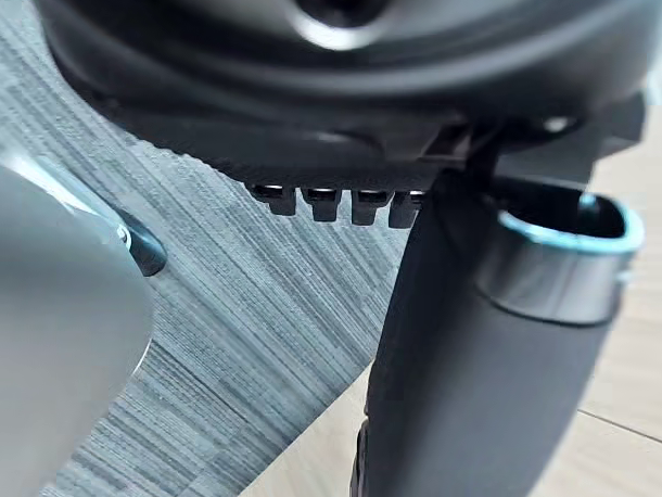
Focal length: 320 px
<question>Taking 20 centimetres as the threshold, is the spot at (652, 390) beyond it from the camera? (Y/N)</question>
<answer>Y.</answer>
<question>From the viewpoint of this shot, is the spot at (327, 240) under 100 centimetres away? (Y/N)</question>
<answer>Y.</answer>
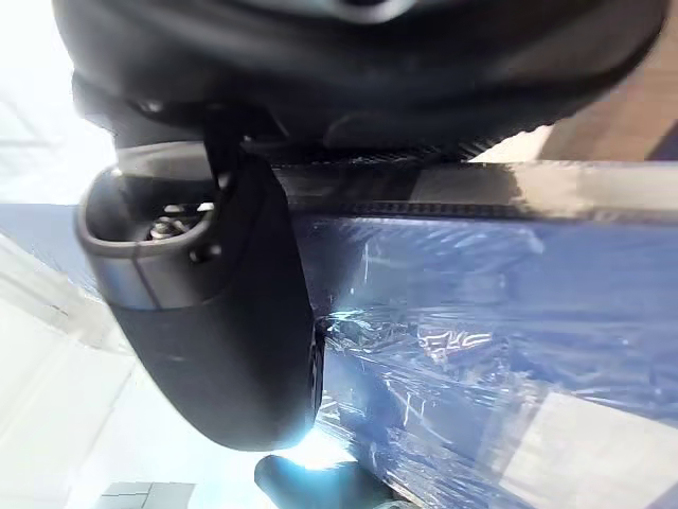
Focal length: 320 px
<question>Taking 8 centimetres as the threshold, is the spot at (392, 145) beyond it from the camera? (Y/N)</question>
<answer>N.</answer>
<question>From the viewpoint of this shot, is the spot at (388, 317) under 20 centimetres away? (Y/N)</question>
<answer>Y.</answer>
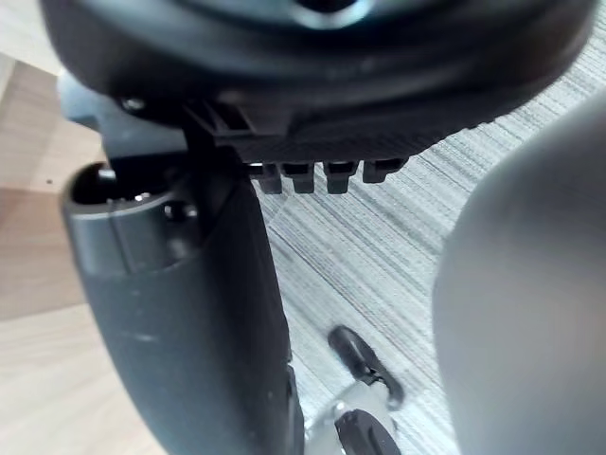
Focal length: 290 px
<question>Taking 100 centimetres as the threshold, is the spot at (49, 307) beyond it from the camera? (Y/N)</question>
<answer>N.</answer>
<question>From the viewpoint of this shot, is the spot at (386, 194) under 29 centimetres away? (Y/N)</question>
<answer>N.</answer>
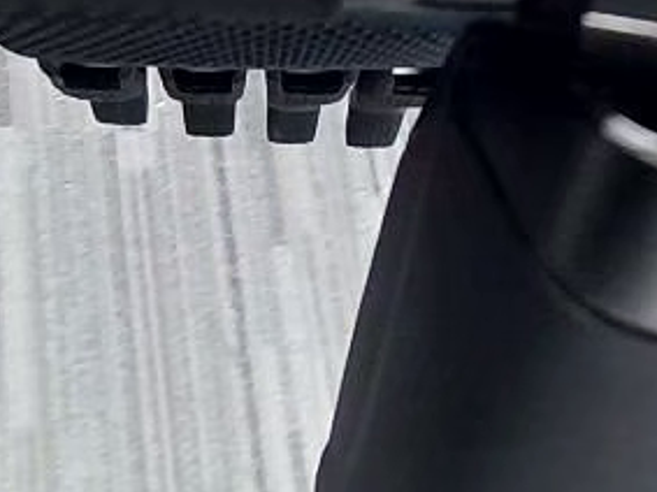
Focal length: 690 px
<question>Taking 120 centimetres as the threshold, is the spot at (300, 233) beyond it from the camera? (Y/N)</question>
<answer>N.</answer>
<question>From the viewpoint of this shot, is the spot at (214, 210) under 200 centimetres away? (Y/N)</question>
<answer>Y.</answer>
